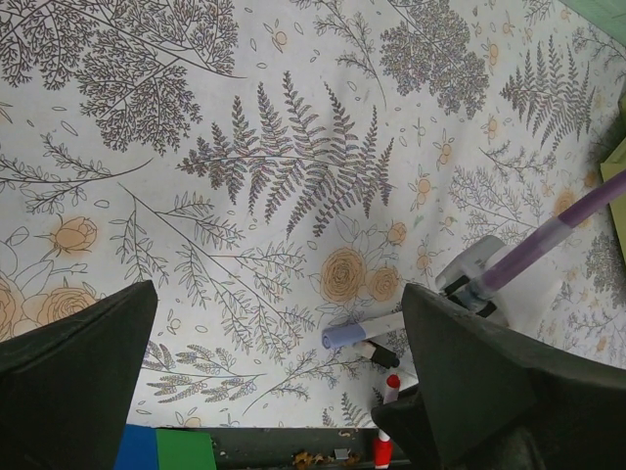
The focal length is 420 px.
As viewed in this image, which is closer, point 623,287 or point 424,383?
point 424,383

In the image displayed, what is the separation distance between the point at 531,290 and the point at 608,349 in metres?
0.466

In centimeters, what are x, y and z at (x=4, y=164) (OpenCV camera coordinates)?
(-14.1, -3.2, 18.1)

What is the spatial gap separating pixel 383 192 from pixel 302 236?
0.075 meters

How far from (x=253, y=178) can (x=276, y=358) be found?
0.120 meters

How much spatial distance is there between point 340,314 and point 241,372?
8.3 cm

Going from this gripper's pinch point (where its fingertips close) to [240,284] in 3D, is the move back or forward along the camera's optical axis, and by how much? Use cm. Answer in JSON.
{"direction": "forward", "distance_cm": 10.8}

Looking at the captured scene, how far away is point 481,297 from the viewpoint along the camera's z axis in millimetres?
205

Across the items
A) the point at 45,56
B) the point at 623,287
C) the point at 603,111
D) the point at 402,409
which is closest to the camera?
the point at 45,56

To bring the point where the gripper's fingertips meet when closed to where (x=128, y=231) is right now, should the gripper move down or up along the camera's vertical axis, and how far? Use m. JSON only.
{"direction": "up", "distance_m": 0.022}

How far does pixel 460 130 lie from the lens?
1.144 feet

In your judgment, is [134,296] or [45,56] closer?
[134,296]

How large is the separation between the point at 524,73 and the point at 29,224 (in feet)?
1.315

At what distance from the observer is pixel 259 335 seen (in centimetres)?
26.9

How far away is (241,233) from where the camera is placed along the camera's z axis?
0.828 feet

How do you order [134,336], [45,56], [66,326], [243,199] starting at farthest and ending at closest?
[243,199]
[45,56]
[134,336]
[66,326]

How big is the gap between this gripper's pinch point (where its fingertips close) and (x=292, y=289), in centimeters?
13.1

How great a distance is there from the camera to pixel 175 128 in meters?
0.222

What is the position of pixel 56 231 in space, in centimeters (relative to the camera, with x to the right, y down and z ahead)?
(-12.6, -0.2, 19.7)

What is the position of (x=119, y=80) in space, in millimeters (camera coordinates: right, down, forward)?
(-97, -77, 204)

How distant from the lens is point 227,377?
260 millimetres

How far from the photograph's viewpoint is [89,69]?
0.642 ft

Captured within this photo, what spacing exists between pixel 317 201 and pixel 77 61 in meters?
0.157

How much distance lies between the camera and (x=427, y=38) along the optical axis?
0.315 meters

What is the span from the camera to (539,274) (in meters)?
0.213

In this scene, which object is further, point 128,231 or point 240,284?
point 240,284

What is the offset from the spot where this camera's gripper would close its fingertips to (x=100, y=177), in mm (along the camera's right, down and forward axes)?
(-95, -49, 56)
